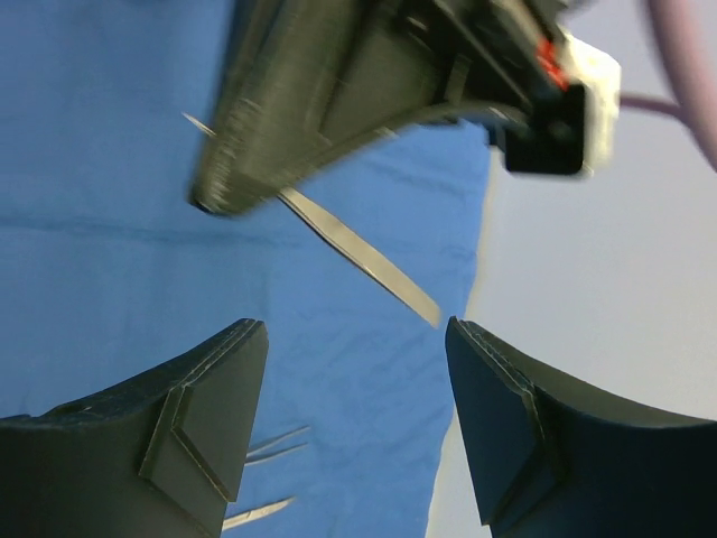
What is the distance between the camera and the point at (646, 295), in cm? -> roughly 55.0 cm
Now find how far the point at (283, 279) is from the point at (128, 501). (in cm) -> roughly 36.9 cm
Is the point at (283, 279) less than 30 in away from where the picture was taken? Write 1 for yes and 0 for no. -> 1
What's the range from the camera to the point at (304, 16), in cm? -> roughly 11.2 cm
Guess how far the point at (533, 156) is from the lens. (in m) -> roughly 0.207 m
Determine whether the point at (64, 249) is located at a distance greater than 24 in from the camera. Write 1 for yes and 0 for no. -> 0
